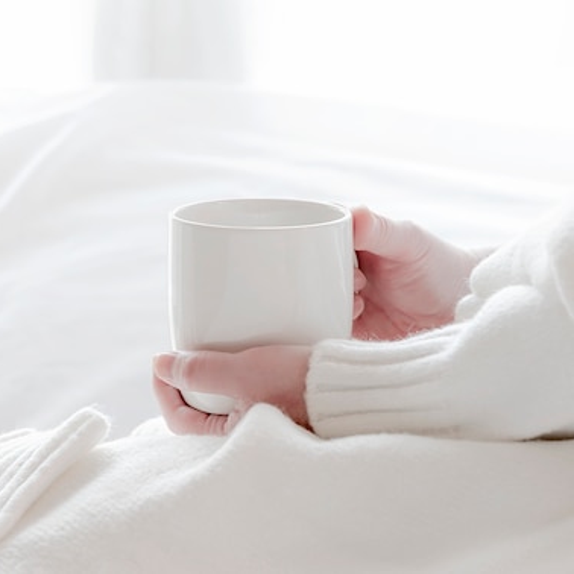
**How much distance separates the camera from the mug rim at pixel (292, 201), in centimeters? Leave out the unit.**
104.9

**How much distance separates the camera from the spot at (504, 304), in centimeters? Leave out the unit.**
96.5

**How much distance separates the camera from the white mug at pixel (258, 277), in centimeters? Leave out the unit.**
98.7

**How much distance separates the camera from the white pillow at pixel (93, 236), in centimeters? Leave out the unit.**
156.0

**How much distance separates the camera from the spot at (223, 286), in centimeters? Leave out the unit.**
99.2

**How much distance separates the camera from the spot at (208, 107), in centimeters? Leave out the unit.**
185.6

